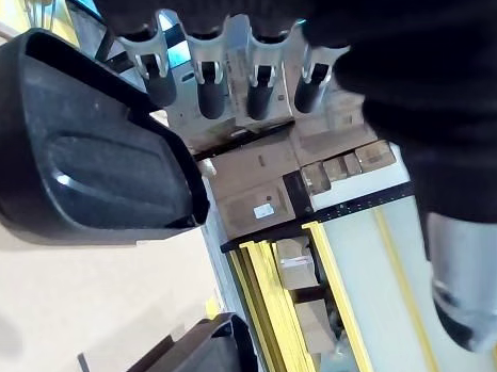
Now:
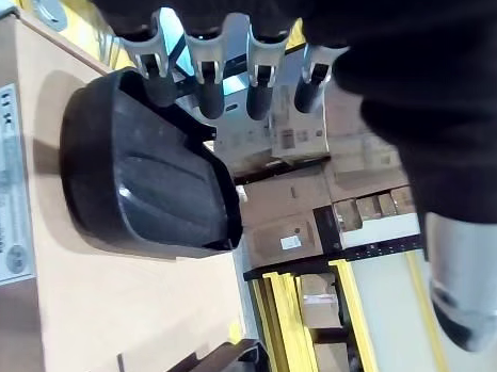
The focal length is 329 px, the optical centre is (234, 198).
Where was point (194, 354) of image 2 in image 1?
[169, 337]
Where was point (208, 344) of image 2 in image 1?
[184, 325]
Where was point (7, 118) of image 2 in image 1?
out of view
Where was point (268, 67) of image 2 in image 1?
on the gripper
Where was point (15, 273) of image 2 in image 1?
out of view
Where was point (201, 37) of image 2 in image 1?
on the gripper
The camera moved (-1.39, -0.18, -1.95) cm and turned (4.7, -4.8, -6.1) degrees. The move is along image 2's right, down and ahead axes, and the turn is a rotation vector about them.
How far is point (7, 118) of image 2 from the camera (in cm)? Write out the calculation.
Same point in image 1: out of view, so can't triangulate
Depth ≈ 20.7 cm
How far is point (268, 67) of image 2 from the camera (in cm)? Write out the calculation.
Same point in image 1: it moves with the camera, so can't triangulate
Depth ≈ 15.3 cm
